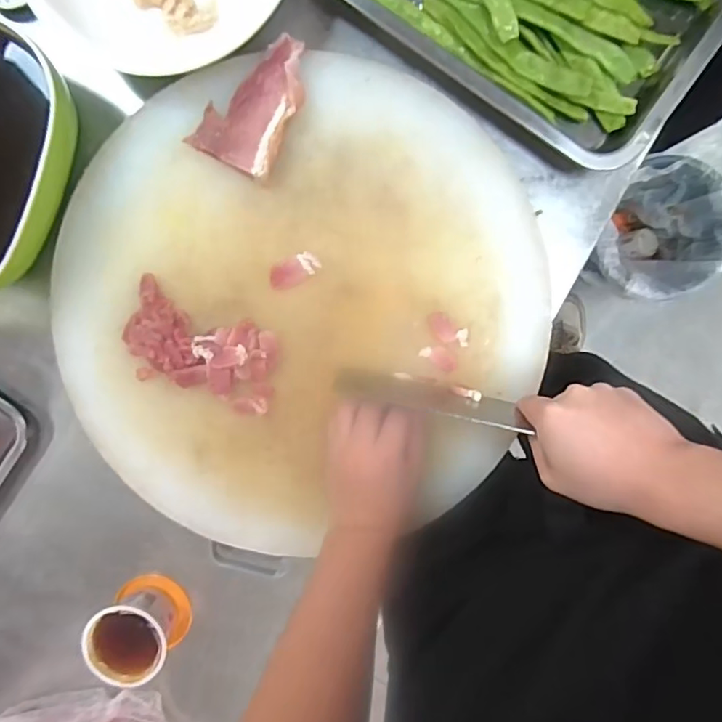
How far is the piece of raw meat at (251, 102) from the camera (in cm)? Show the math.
Opposite edges: (287, 33), (222, 162)
True span ≈ 12.7 cm
Apparent span = √((287 - 222)² + (162 - 33)²) = 144 px
Focal length ≈ 580 px
Distance = focal length · true span / apparent span = 580 · 12.7 / 144 = 51.2 cm
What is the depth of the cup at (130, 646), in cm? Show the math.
Opposite edges: (133, 595), (133, 688)
True span ≈ 9.4 cm
Apparent span = 688 - 595 = 93 px
Distance = focal length · true span / apparent span = 580 · 9.4 / 93 = 58.6 cm
